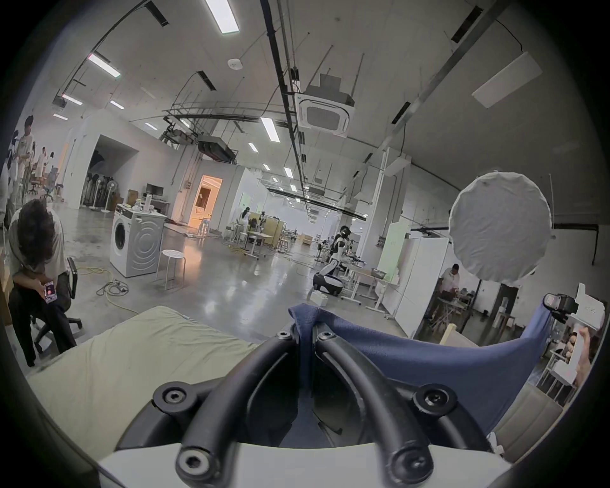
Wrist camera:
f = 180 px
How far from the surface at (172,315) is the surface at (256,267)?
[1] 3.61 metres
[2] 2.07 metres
[1] 3.61 metres

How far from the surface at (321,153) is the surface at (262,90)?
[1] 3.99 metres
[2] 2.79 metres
[1] 3.99 metres

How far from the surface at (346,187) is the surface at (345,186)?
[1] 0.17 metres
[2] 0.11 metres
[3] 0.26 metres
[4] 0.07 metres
[2] 0.11 metres

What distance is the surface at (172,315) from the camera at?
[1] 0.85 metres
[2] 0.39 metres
[1] 0.85 metres

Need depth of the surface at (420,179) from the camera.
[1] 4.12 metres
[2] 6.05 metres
[2] 6.05 metres

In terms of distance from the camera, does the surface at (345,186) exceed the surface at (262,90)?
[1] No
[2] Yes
[2] Yes

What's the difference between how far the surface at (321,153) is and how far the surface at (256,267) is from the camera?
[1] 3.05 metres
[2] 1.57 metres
[1] 3.05 metres

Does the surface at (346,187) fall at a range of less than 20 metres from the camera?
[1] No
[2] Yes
[2] Yes

